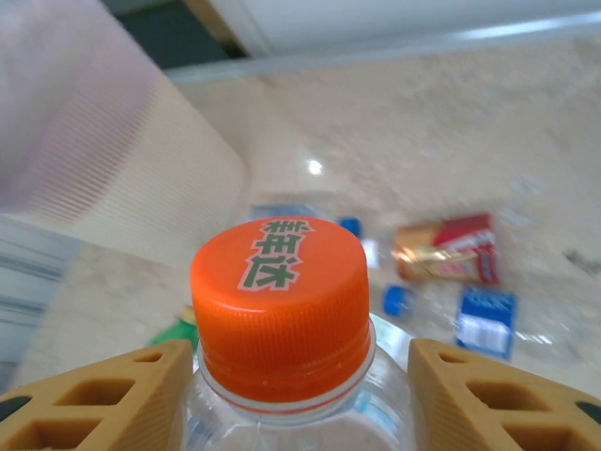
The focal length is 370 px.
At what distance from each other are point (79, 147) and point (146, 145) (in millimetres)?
73

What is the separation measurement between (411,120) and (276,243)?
17.97 inches

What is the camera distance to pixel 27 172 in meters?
0.316

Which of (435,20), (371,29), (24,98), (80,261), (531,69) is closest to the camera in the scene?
(24,98)

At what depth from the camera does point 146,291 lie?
1.912 ft

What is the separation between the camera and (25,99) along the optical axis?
29.8 cm

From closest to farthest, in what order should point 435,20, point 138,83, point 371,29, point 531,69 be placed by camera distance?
point 138,83 < point 531,69 < point 435,20 < point 371,29

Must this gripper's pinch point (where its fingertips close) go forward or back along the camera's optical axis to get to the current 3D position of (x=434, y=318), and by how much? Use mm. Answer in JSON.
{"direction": "forward", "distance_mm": 238}

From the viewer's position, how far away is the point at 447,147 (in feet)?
1.448

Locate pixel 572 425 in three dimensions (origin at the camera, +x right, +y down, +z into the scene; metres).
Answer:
(0.043, 0.031, 0.057)

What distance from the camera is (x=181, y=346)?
0.284ft

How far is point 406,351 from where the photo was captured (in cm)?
33.6

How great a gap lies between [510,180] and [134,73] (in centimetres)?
41.1

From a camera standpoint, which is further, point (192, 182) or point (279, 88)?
point (279, 88)

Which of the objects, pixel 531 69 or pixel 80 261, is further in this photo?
pixel 80 261

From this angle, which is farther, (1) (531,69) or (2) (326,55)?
(2) (326,55)

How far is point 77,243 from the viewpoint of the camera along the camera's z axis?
0.785 m

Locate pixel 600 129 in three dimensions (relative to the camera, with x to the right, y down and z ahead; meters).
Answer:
(0.306, -0.095, 0.371)

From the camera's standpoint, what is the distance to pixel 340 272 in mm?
63

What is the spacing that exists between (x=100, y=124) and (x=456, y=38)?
0.459 meters

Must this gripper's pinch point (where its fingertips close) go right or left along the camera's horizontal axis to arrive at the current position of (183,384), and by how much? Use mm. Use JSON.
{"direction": "left", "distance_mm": 28}

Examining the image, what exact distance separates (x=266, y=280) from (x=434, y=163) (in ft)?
1.384

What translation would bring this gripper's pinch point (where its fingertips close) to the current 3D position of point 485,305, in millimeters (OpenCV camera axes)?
(155, 35, 213)

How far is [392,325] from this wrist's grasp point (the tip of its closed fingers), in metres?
0.278

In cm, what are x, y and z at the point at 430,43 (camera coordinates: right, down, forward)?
(18.6, -25.2, 51.5)

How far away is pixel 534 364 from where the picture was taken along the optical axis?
0.322 m

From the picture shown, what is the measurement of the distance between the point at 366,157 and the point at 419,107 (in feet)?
0.307
